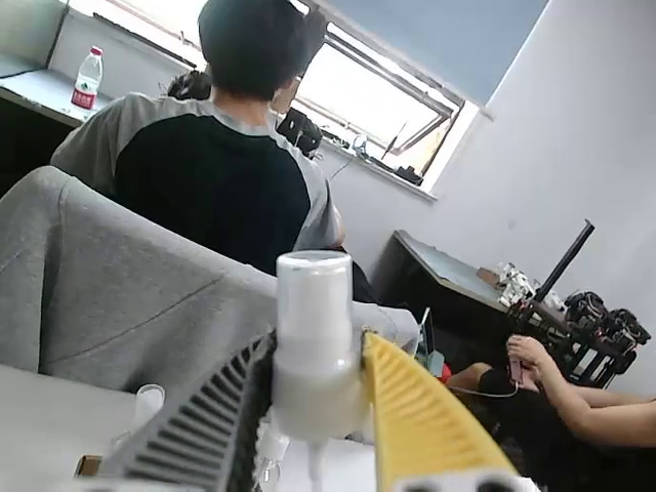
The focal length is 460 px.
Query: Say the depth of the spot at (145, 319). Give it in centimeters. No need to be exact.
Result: about 52cm
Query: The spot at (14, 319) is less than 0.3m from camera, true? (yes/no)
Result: no
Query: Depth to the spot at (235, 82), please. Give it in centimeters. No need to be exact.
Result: about 77cm
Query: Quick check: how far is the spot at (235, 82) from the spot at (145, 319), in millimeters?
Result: about 438mm
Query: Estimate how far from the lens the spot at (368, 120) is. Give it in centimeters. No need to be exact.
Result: about 250cm
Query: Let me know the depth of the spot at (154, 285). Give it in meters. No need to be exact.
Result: about 0.51m
